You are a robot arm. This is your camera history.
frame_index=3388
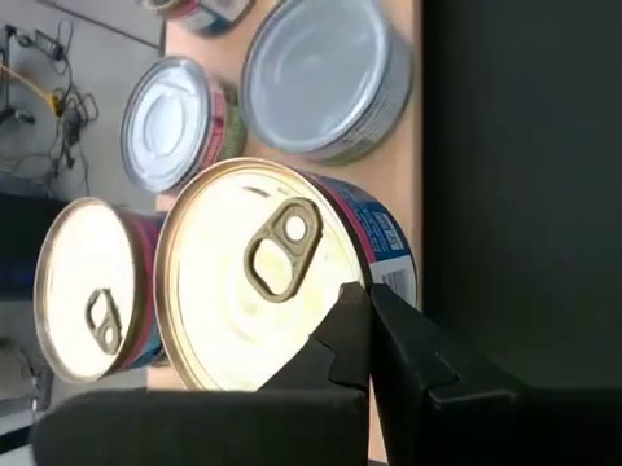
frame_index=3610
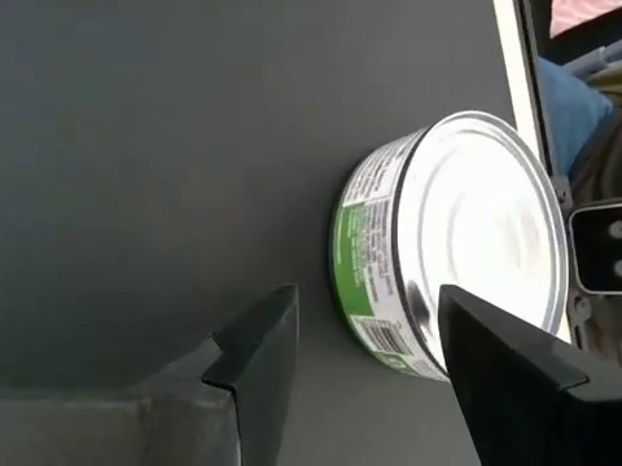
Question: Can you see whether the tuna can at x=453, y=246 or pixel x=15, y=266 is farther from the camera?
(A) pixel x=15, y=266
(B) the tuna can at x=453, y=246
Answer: (B)

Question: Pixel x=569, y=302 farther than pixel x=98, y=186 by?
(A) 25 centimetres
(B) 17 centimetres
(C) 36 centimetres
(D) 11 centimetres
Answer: (D)

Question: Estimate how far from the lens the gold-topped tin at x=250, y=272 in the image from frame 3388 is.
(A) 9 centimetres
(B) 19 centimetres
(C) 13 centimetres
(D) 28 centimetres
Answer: (C)

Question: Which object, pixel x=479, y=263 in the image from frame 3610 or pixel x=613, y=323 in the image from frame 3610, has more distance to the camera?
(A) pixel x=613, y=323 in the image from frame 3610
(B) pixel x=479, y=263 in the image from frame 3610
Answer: (A)

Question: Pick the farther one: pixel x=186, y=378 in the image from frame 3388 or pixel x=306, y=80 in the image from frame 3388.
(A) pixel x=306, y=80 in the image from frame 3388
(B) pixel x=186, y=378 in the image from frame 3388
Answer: (A)

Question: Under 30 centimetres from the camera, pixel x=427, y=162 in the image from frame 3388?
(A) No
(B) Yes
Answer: (B)

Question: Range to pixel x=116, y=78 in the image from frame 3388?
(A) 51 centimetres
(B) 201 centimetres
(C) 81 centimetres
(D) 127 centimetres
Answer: (B)

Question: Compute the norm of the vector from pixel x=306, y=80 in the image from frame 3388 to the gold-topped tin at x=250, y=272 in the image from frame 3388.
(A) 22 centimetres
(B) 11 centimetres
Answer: (B)

